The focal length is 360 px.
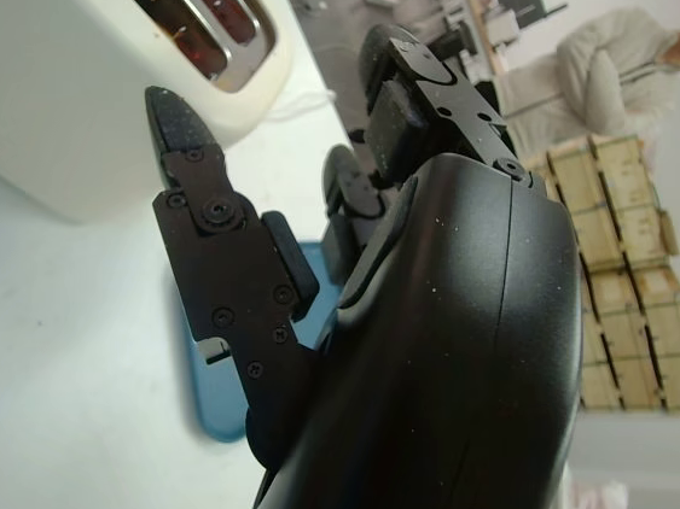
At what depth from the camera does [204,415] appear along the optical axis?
0.288m

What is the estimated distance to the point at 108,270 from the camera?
0.842ft

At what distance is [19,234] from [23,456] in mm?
131

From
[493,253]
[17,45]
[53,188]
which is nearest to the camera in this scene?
[493,253]

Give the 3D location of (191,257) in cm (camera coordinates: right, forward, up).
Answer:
(-3.0, 7.2, -0.1)

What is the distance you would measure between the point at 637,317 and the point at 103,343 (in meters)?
3.154

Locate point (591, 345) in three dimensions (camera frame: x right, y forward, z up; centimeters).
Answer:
(177.5, 266.6, -64.3)

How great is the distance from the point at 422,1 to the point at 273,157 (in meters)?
2.738

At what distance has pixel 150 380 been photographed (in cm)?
26.5

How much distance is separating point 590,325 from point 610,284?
320 millimetres

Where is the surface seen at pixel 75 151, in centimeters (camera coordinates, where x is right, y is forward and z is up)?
(-13.9, 18.3, 5.4)

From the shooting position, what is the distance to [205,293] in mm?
70

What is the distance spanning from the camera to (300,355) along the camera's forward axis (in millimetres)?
69

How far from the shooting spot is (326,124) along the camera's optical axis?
57.2cm

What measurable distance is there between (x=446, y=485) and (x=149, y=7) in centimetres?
21.1

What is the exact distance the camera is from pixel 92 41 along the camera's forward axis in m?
0.133

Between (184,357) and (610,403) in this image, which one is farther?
(610,403)

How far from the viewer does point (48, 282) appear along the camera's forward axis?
227 mm

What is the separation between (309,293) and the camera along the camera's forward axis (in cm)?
7.7

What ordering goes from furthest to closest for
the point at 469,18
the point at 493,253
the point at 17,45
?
the point at 469,18, the point at 17,45, the point at 493,253

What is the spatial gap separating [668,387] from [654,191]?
1325mm

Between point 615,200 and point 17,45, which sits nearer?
point 17,45

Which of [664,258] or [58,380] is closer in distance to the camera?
[58,380]
